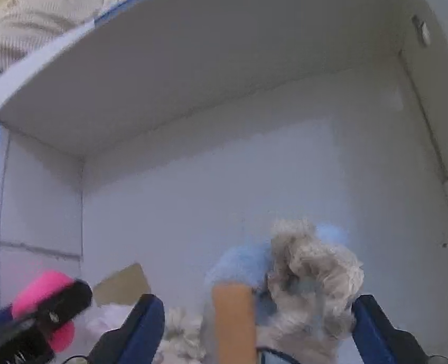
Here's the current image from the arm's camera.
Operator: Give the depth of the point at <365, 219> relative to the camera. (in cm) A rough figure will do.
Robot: Approximately 19 centimetres
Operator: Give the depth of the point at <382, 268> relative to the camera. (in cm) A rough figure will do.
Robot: Approximately 18 centimetres
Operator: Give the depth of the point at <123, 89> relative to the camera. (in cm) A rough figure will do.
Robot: Approximately 24 centimetres
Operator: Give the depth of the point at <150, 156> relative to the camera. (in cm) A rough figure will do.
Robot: Approximately 29 centimetres
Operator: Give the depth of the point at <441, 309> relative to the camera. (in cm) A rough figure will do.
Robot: Approximately 15 centimetres
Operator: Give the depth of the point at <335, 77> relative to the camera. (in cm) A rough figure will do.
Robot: Approximately 23 centimetres
